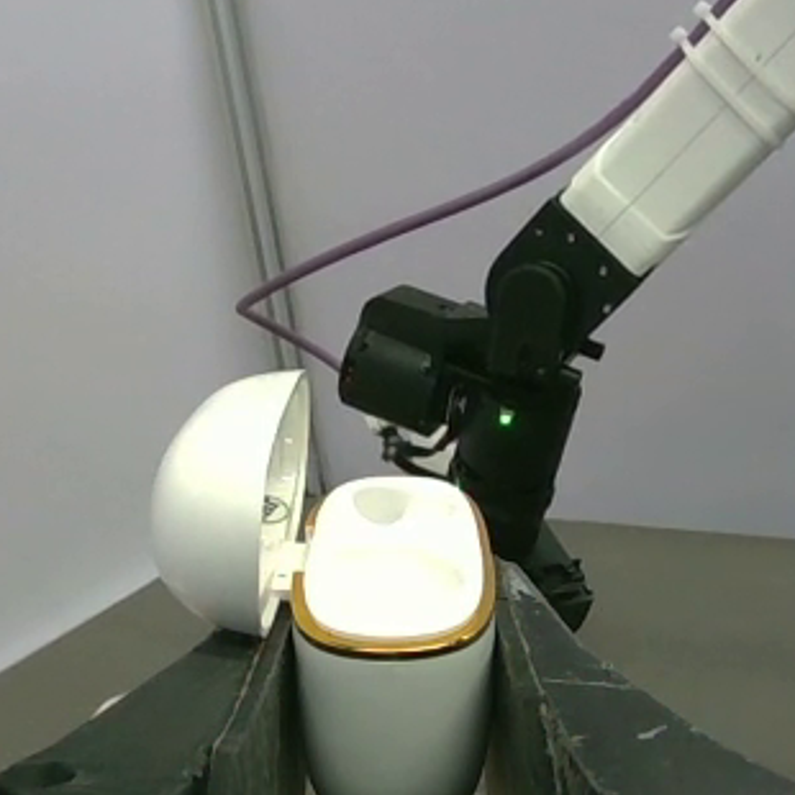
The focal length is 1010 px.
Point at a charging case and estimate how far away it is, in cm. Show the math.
Pixel: (385, 578)
Edges: (213, 395), (481, 770)
Size in the image = √((481 - 213)² + (770 - 395)²) = 461 px
Real size ≈ 5.4 cm
Depth = focal length · real size / size in the image = 1010 · 5.4 / 461 = 11.8 cm
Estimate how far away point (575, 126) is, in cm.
82.2
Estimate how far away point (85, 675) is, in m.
0.750
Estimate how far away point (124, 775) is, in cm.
7.5
